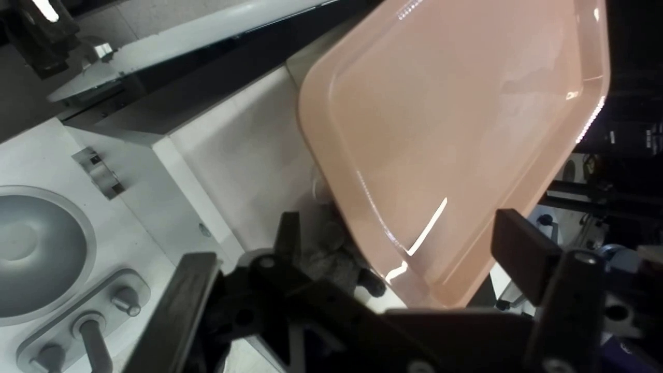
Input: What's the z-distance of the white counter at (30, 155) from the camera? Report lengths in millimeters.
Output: 430
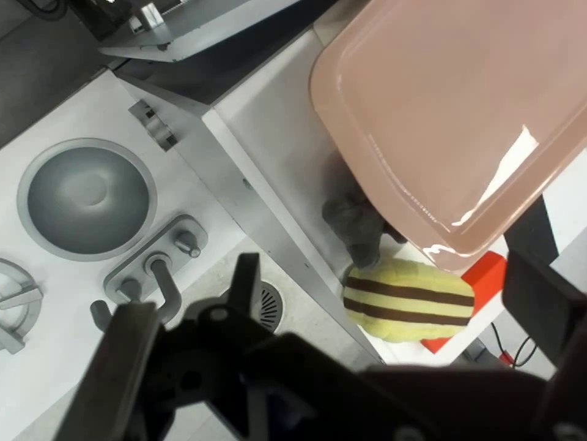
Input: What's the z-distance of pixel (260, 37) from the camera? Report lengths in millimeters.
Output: 285
